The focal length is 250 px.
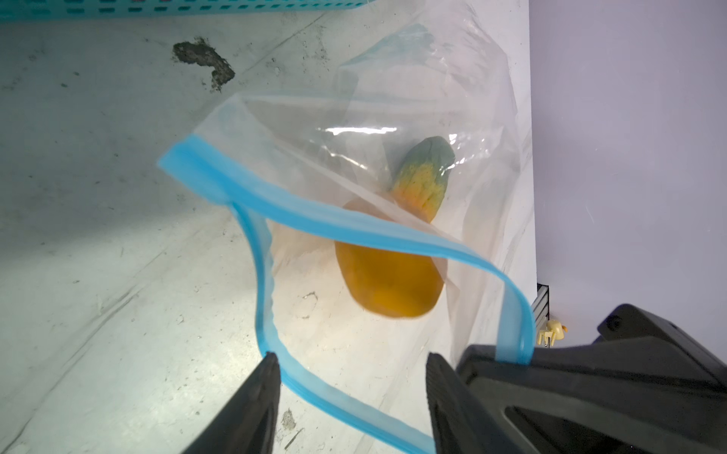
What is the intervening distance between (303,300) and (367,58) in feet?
0.68

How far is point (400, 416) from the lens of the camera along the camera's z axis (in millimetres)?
292

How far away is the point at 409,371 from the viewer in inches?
11.74

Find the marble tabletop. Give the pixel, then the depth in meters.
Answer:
(98, 235), 0.129 meters

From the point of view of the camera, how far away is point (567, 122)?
52.1 centimetres

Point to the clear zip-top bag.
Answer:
(452,98)

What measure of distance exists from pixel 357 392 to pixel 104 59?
28.9 cm

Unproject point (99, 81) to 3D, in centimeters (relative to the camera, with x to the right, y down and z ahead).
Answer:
(-12.8, -6.6, 12.6)

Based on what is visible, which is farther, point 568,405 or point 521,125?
point 521,125

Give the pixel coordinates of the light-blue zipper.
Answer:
(353, 224)

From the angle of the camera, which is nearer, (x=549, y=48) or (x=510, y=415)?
(x=510, y=415)

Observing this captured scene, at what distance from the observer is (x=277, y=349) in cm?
19.3

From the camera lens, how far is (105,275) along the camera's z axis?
13.2cm

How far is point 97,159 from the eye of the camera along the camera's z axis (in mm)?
128

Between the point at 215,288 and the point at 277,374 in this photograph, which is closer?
the point at 277,374

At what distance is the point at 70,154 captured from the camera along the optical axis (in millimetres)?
121

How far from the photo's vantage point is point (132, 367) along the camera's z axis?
0.14 m

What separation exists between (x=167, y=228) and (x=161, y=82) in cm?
7.6

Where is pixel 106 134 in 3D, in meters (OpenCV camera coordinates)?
(-0.127, -0.042, 0.129)

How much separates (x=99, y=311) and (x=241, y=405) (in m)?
0.12
